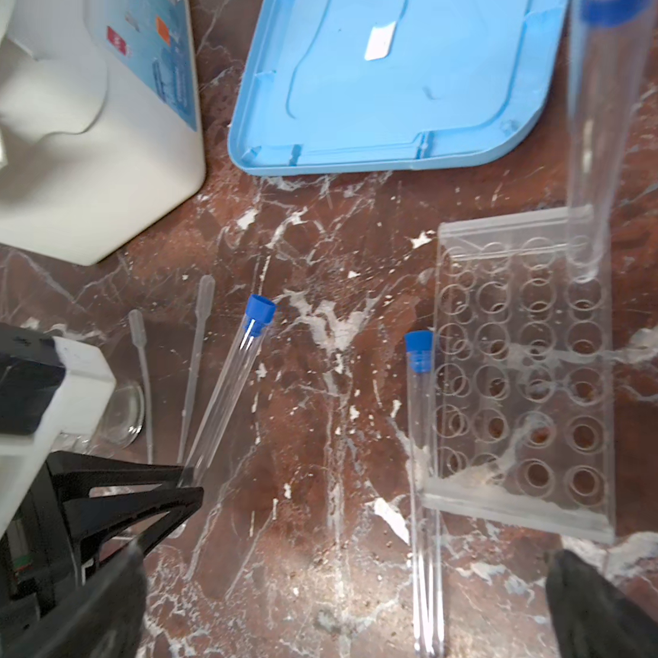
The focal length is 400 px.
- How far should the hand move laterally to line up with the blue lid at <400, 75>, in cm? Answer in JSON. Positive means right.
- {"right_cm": 4.6}
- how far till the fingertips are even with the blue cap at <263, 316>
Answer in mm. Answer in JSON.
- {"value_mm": 172}
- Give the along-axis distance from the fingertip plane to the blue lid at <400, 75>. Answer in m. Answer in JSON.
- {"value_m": 0.266}
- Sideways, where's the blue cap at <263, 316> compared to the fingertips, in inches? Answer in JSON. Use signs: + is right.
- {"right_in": -1.8}
